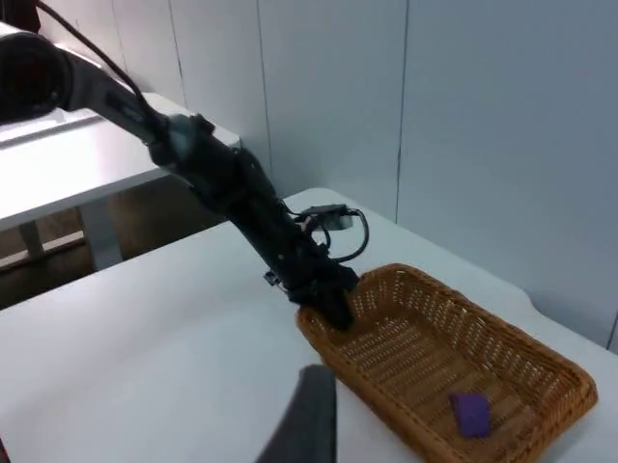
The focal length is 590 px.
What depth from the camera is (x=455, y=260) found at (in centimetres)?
96.8

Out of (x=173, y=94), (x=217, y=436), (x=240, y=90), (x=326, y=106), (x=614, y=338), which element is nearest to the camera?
(x=217, y=436)

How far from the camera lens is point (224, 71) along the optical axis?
53.99 inches

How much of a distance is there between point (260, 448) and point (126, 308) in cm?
33.8

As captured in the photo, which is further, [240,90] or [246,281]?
[240,90]

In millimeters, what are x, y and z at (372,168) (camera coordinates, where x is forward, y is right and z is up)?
(1085, 118, 148)

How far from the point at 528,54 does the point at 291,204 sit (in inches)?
20.87

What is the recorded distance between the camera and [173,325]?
84.5cm

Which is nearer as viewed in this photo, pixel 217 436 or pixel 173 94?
pixel 217 436

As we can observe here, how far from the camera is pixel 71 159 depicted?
51.94 inches

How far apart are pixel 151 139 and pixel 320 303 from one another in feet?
0.910

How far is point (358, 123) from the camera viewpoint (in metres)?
1.067

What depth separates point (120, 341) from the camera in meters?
0.818

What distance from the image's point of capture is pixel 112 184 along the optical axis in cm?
122.6

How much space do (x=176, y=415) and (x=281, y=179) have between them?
2.456ft

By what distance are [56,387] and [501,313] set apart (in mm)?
609

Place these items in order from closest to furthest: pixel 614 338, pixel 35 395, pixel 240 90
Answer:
pixel 35 395, pixel 614 338, pixel 240 90

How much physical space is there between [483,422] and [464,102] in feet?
1.512

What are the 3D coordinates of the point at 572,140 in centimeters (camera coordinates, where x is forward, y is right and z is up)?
(75.2, 33.4, 13.7)

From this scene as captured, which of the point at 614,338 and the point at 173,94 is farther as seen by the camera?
the point at 173,94

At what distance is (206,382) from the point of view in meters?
0.749

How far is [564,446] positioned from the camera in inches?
25.82

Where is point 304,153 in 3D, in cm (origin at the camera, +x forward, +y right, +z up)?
(124.2, -0.7, 20.0)
